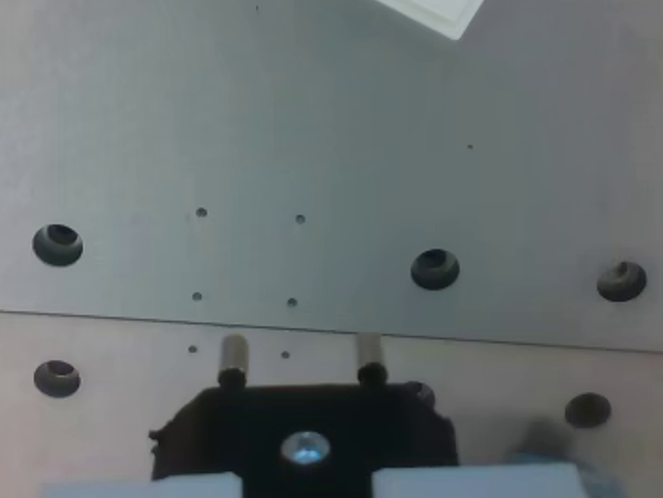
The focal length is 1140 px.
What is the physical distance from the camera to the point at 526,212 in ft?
1.37

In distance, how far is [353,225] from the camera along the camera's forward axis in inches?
16.46

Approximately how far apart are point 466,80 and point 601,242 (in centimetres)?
8.4

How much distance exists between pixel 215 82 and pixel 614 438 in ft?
0.72

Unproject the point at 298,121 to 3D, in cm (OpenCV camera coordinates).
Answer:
(-1.1, -4.4, 39.7)

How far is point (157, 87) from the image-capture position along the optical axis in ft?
1.27

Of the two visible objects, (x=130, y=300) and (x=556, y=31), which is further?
(x=130, y=300)

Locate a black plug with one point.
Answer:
(304, 455)

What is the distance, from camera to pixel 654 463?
47.8 cm

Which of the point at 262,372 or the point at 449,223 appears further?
the point at 262,372

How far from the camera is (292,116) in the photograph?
396mm

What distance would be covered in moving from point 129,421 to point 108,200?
10.0 centimetres

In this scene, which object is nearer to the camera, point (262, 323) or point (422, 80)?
point (422, 80)

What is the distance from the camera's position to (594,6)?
14.97 inches

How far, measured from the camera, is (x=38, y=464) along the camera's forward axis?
1.539 ft

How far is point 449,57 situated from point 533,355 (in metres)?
0.13

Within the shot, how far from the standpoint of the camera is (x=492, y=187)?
16.22 inches

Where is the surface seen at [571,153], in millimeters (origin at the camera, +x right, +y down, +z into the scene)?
(84, -34, 407)
